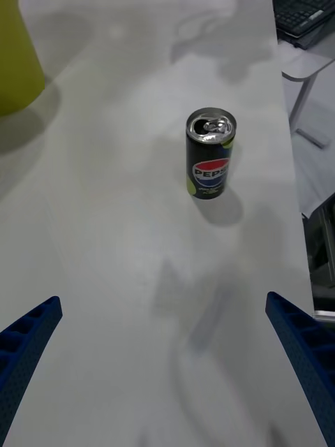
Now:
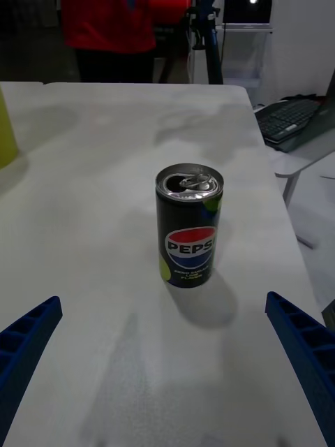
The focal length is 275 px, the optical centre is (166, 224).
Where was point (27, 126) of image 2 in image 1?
[43, 44]
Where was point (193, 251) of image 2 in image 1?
[213, 175]
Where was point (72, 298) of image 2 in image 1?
[126, 210]
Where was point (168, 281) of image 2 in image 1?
[193, 195]
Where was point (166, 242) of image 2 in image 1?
[193, 169]
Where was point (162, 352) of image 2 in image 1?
[192, 242]
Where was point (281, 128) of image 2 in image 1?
[305, 16]
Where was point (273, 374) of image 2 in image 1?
[263, 252]
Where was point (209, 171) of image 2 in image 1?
[225, 115]
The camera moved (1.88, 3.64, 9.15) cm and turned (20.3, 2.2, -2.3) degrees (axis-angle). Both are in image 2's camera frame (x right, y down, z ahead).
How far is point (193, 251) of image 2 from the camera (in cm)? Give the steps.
Same point in image 1: (213, 175)
Lens distortion: small
Without the rotation = (213, 175) rotated by (-20.3, -2.2, 2.3) degrees = (202, 275)
Parallax in y = 275 − 251 = 24 px
Pixels from centre = 275 − 224 = 51 px
Depth = (focal length × move down − pixels from centre × move ahead) ÷ parallax = (275 × 3.64 − 51 × 9.15) ÷ 24 = (1001 − 466.65) ÷ 24 = 534.35 ÷ 24 = 22.3 cm
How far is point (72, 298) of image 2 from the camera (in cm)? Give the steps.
Same point in image 1: (126, 210)
Lens distortion: small
Without the rotation = (126, 210) rotated by (-20.3, -2.2, 2.3) degrees = (112, 308)
Parallax in x = 112 − 72 = 40 px
Pixels from centre = 112 − 166 = -54 px
Depth = (focal length × move right − pixels from centre × move ahead) ÷ parallax = (275 × 1.88 − (-54) × 9.15) ÷ 40 = (517 − (-494.1)) ÷ 40 = 1011.1 ÷ 40 = 25.3 cm
